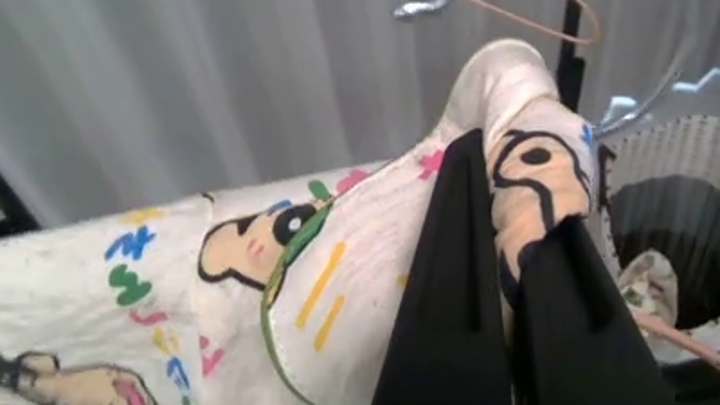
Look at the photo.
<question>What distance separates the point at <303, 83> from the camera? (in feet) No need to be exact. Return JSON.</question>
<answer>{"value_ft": 5}</answer>
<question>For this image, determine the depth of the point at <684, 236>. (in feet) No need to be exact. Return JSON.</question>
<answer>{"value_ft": 4}</answer>
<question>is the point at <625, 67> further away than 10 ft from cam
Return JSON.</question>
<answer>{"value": false}</answer>
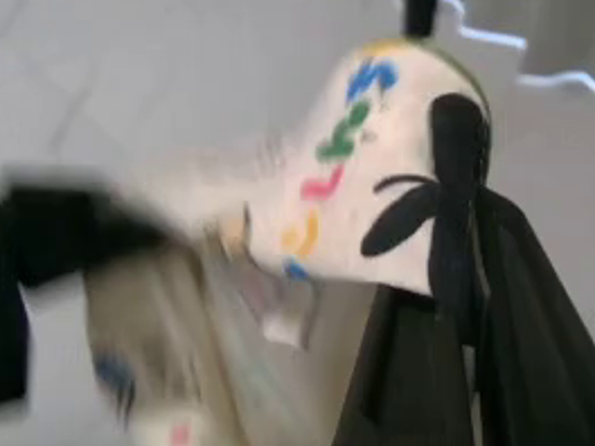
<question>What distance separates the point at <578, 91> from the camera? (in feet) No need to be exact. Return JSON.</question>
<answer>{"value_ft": 5}</answer>
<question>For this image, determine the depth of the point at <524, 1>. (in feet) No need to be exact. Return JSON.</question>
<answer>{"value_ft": 5}</answer>
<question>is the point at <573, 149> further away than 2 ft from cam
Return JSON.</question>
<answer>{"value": true}</answer>
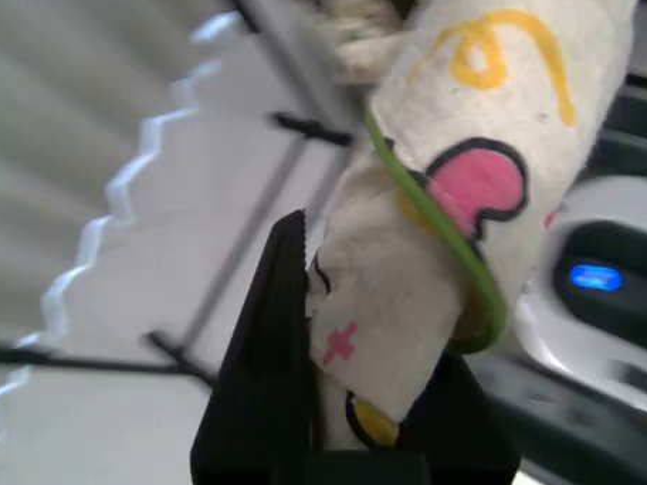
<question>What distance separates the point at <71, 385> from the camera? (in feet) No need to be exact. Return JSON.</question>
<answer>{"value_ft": 4}</answer>
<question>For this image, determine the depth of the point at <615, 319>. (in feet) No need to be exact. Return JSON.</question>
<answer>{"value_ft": 1}</answer>
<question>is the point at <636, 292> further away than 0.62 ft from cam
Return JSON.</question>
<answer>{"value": true}</answer>
